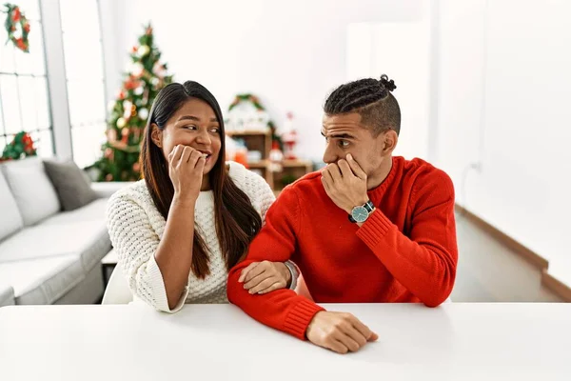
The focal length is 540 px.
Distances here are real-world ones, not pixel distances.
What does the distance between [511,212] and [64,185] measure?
3458mm

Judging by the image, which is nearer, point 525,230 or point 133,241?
point 133,241

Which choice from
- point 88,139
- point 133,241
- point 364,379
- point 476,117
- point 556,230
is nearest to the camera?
point 364,379

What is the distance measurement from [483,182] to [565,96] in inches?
63.7

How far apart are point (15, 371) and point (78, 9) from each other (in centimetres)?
562

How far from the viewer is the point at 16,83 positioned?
4.35 meters

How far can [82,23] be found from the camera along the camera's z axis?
5.93 metres

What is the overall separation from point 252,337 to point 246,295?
0.54ft

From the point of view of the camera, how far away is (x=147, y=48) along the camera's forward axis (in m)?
5.50

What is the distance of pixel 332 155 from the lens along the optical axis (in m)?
1.46

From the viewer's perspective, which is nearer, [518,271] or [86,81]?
[518,271]

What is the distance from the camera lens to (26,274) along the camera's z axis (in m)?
2.64

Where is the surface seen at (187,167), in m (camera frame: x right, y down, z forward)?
(-0.25, -0.06, 1.37)

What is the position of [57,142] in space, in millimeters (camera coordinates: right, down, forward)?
(-2196, -463, 5164)

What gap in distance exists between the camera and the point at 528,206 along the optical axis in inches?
147

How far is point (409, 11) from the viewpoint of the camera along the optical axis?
21.6ft

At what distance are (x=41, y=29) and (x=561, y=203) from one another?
446cm

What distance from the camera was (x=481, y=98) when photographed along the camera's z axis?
15.5 feet

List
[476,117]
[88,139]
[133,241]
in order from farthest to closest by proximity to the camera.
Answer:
[88,139] > [476,117] > [133,241]

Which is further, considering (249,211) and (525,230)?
(525,230)

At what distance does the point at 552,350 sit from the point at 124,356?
0.84 m

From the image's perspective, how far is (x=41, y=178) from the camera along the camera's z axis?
398 centimetres

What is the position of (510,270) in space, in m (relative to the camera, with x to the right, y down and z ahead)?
(1.56, 0.55, 3.71)
